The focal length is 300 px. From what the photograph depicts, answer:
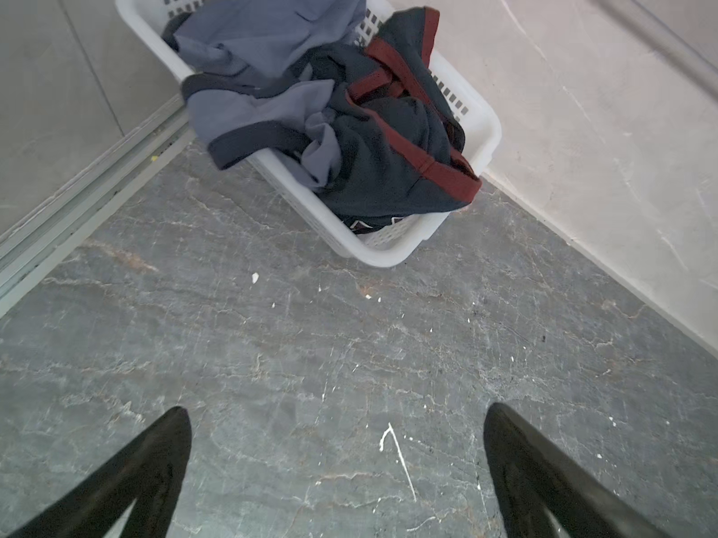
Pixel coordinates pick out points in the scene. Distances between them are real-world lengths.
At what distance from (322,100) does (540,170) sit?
37.8cm

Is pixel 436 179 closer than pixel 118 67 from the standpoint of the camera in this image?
Yes

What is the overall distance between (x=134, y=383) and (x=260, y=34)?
0.34 metres

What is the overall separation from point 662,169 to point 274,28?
1.645ft

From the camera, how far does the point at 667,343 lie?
52.2cm

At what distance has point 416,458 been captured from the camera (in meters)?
0.32

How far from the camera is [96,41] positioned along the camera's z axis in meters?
0.26

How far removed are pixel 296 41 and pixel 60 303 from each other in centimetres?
32.5

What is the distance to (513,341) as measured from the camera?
0.41 meters

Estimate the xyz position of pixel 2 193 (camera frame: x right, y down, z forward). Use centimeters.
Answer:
(-34.4, -6.8, 26.6)

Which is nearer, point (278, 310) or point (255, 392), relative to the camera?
point (255, 392)

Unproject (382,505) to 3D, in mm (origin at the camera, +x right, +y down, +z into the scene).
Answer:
(21, 212, 297)

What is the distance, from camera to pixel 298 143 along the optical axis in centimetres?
24.5

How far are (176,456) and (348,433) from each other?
25.0 cm

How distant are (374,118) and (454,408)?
11.85 inches

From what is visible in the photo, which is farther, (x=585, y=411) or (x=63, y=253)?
(x=585, y=411)

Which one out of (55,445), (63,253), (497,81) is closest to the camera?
(55,445)

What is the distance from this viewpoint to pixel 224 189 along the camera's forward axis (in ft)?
1.11

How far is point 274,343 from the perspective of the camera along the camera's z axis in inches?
12.11

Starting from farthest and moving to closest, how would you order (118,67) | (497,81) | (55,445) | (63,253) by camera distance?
(497,81) → (118,67) → (63,253) → (55,445)

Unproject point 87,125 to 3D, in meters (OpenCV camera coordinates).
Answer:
(-0.293, -0.144, 0.301)

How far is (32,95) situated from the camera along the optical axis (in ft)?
0.79

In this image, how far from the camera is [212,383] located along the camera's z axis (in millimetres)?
277
